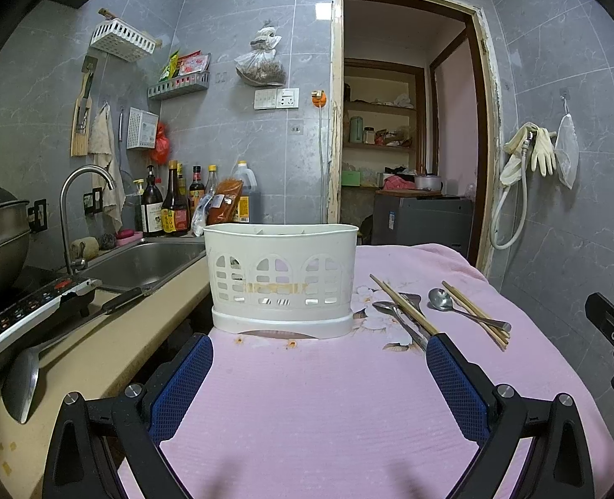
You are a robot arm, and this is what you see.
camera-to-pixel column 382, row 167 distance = 215 centimeters
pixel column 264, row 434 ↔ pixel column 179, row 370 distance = 13 centimeters
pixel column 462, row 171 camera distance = 142 centimeters
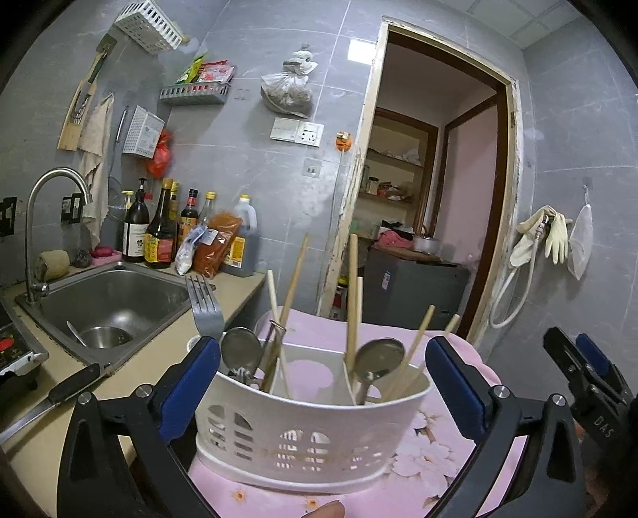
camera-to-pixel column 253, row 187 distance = 77 centimeters
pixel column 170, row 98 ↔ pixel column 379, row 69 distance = 79 centimeters
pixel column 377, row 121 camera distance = 192 centimeters
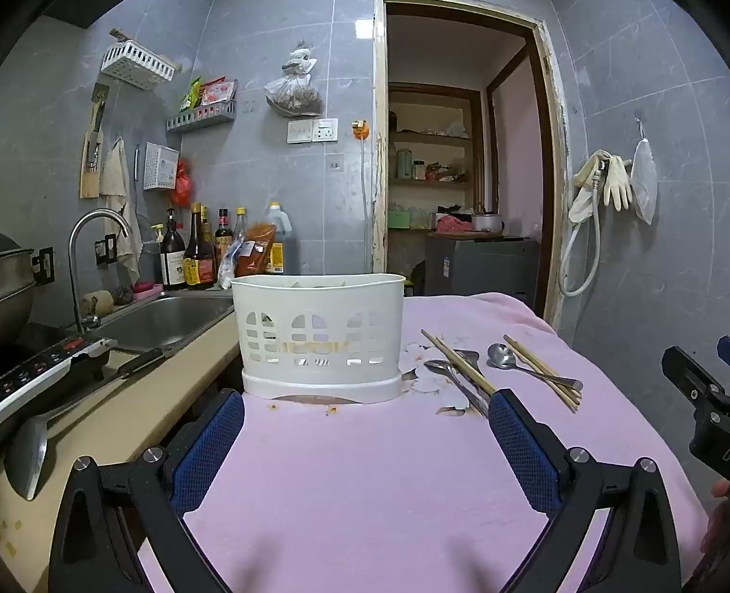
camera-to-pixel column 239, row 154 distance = 89 centimeters
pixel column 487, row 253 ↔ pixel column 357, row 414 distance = 123 centimeters
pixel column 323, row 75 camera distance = 81 centimeters
